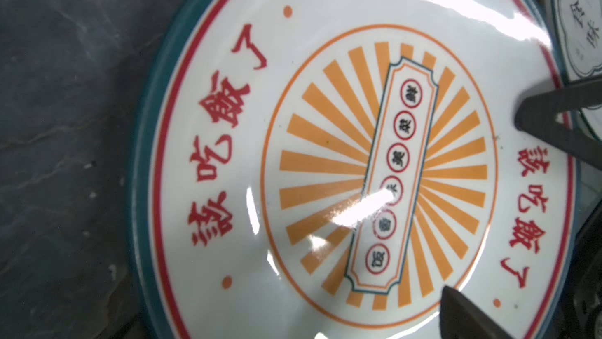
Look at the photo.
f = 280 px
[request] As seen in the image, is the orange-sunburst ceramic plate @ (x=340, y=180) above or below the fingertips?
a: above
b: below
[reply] a
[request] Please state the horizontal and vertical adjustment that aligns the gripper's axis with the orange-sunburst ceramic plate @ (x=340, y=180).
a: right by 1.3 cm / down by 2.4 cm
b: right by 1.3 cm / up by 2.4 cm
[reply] b
